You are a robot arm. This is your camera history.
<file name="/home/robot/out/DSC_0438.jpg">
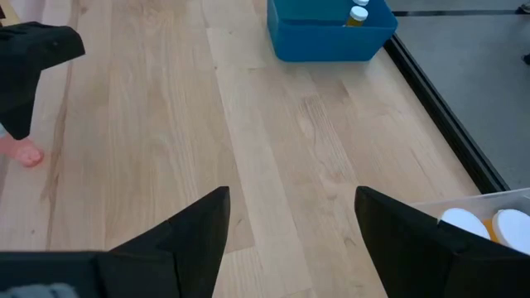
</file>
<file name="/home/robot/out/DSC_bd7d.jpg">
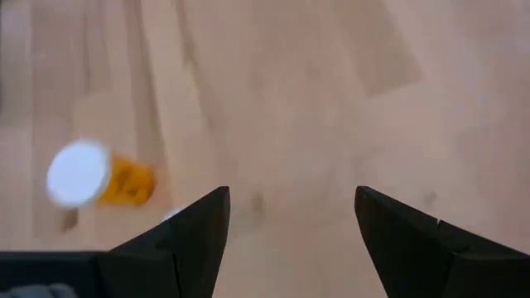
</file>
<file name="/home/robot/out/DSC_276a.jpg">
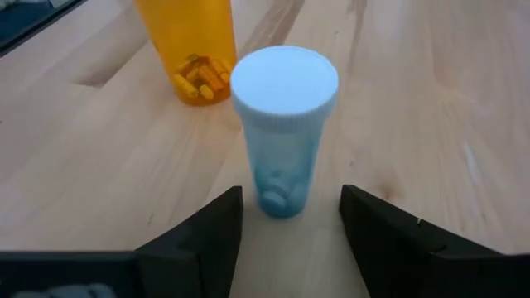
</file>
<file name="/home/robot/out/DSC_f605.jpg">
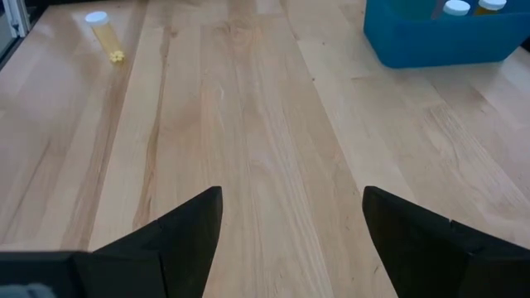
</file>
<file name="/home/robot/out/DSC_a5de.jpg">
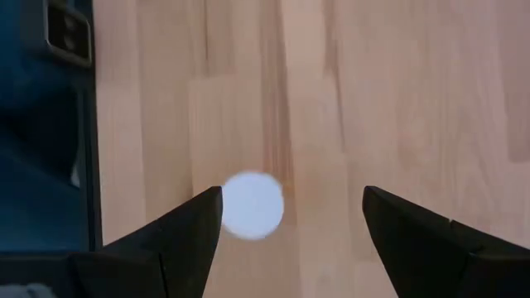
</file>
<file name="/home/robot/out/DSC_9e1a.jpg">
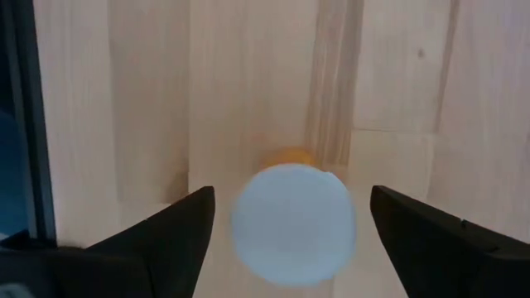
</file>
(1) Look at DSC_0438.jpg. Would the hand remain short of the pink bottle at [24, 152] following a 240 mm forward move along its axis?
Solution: No
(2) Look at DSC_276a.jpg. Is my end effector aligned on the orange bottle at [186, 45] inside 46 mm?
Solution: No
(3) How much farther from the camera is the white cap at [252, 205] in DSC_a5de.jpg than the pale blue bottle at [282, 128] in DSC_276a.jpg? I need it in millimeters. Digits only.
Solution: 116
